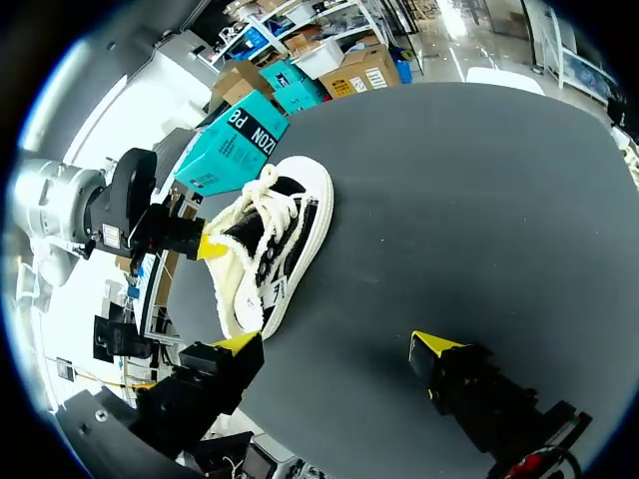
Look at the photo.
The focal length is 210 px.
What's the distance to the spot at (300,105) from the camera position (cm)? 142.3 cm from the camera.
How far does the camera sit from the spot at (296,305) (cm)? Around 27.2 cm.
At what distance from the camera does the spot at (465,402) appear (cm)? Looks like 4.6 cm.
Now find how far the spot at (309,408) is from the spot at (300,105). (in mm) Best guess: 1901 mm.
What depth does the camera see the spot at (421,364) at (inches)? Approximately 3.3 in.
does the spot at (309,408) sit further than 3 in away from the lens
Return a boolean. true
